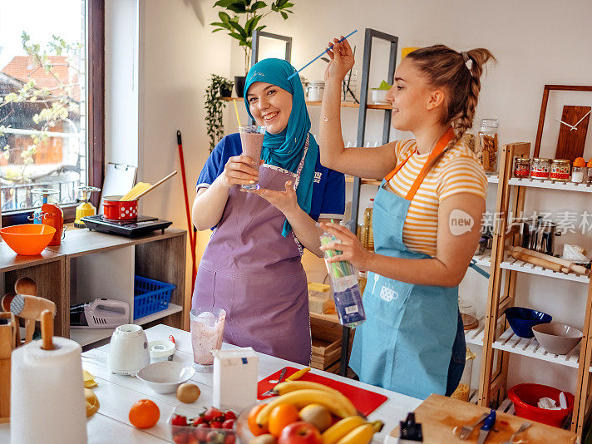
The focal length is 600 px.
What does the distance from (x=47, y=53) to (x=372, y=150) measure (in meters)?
2.09

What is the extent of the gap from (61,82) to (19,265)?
1.32 meters

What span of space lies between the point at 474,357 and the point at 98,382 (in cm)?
227

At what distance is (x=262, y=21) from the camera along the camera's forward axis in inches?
149

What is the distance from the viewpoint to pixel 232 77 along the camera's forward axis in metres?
3.98

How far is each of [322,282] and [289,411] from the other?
2.72m

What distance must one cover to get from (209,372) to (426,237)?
25.8 inches

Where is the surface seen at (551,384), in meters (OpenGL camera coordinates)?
(1.34, -0.85, -3.14)

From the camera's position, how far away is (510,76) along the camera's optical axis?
10.0ft

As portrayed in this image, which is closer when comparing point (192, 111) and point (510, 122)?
point (510, 122)

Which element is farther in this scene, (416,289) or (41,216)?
(41,216)

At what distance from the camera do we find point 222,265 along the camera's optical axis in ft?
6.41

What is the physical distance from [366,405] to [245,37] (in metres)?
2.65

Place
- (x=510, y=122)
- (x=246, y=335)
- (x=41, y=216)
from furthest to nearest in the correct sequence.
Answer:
(x=510, y=122) → (x=41, y=216) → (x=246, y=335)

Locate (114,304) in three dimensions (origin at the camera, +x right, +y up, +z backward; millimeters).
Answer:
(-863, -393, -2863)

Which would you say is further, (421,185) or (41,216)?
(41,216)

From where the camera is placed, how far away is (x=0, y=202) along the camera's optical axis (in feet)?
8.88

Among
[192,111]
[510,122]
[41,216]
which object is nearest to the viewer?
[41,216]

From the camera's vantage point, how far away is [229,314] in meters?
1.94

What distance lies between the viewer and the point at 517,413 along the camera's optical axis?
291 centimetres

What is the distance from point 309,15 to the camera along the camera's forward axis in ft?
11.8

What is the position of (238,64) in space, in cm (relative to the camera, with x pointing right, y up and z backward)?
(-38, 104, -395)

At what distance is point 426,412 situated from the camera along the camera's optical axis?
1283 mm
